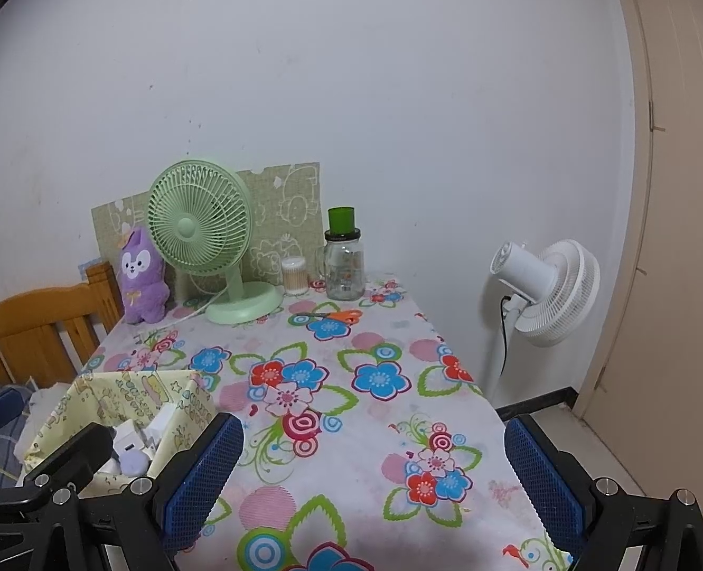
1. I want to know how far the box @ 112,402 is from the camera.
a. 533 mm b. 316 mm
b. 316 mm
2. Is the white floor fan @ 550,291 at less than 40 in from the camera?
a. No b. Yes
b. Yes
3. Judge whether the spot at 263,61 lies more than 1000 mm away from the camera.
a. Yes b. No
b. No
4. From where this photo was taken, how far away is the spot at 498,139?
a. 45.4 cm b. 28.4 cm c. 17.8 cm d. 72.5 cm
d. 72.5 cm
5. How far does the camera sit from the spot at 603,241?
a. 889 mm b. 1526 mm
a. 889 mm
